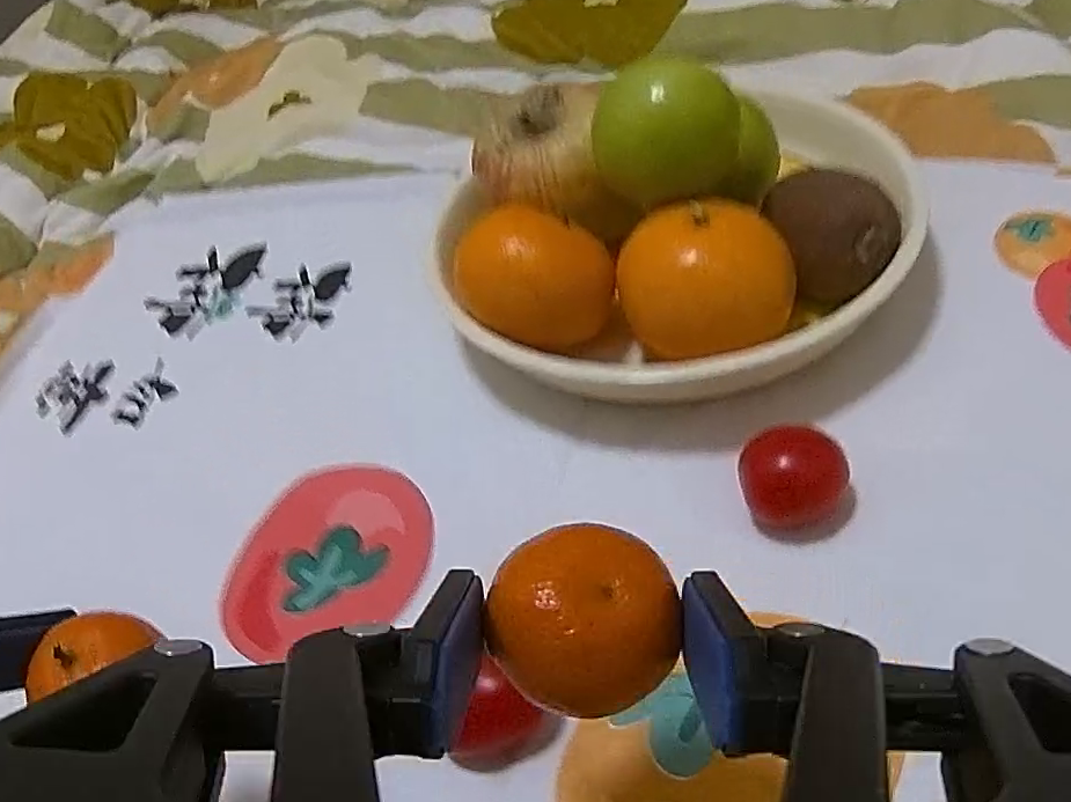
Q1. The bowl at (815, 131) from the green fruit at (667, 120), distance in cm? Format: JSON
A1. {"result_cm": 11.8}

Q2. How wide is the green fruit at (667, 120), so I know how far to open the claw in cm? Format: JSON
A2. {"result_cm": 5.2}

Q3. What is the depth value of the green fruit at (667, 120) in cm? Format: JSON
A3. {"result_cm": 28.5}

